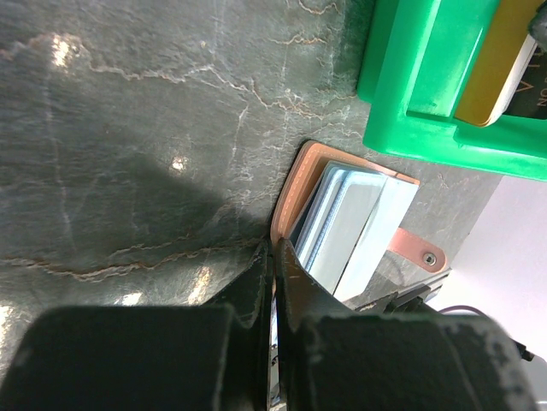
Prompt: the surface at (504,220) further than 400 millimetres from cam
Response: yes

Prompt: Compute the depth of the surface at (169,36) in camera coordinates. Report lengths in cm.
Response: approximately 7.9 centimetres

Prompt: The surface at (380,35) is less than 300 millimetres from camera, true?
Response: yes

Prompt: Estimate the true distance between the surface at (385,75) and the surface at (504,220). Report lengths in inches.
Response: approximately 27.1 inches

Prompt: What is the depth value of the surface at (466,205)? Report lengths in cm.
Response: approximately 49.0 centimetres

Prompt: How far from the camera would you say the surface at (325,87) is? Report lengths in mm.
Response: approximately 130 millimetres

